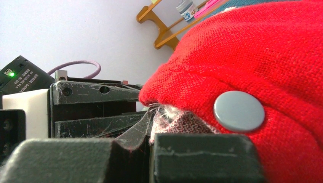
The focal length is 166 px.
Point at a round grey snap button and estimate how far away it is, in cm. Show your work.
Position in the image: (239, 110)
Endpoints: (214, 107), (264, 115)
Size in the image = √((264 − 214)² + (115 − 107)²) = 51 px
Actual size ≈ 2.3 cm
Distance from the camera = focal length × actual size / size in the image = 166 × 2.3 / 51 = 7.5 cm
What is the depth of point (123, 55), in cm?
79.3
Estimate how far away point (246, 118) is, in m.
0.077
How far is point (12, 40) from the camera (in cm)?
62.5
